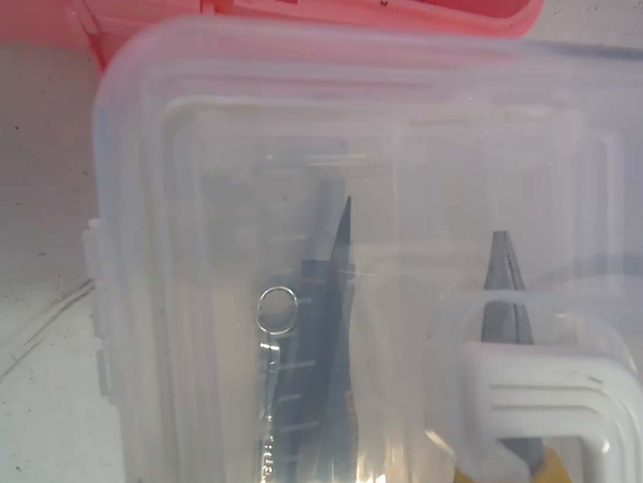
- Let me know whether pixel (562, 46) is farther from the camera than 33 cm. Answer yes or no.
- No
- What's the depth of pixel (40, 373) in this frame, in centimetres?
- Roughly 16.7 cm
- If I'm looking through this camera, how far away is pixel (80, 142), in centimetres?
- Roughly 17.7 cm
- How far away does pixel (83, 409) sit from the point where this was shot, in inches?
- Roughly 6.7 in
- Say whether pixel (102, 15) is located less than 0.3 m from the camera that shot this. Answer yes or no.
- Yes
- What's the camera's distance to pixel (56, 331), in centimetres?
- Roughly 17.0 cm
